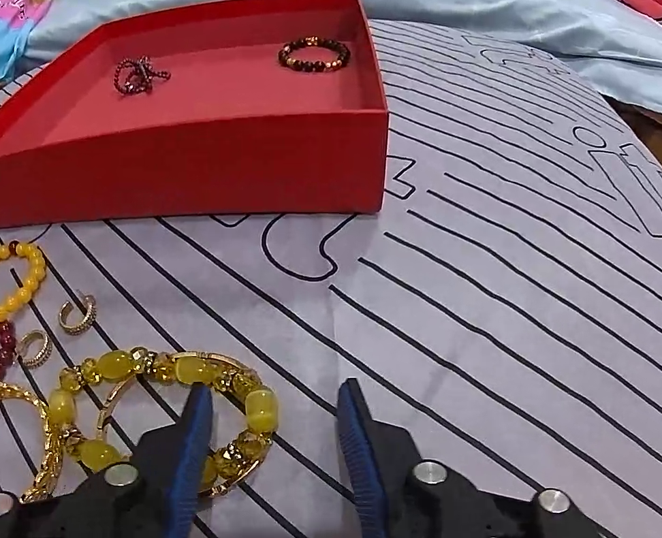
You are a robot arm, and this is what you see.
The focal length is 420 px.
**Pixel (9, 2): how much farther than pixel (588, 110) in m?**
Approximately 0.182 metres

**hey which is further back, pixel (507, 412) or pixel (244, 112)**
Pixel (244, 112)

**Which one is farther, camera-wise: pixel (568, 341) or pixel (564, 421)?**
Pixel (568, 341)

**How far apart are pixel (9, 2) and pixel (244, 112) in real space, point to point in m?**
Approximately 0.639 metres

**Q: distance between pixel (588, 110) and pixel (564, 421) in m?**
Approximately 0.265 metres

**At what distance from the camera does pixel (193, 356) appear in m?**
Approximately 0.140 metres

